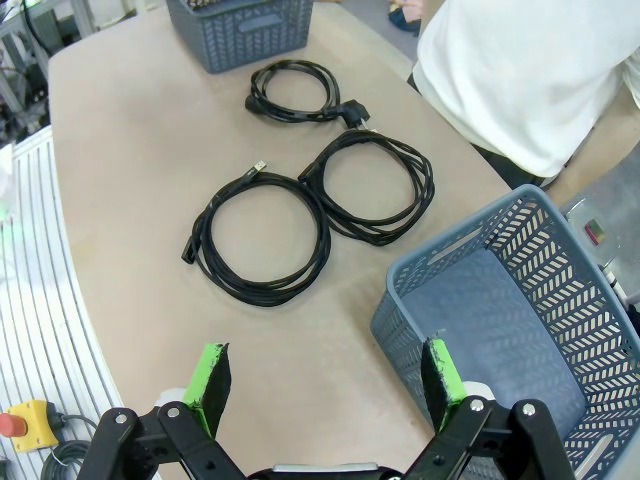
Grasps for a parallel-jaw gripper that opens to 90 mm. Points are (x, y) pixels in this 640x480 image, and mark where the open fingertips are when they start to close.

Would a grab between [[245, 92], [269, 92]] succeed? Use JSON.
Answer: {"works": true}

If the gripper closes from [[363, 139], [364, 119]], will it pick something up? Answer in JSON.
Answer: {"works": false, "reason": "finger_hits_object"}

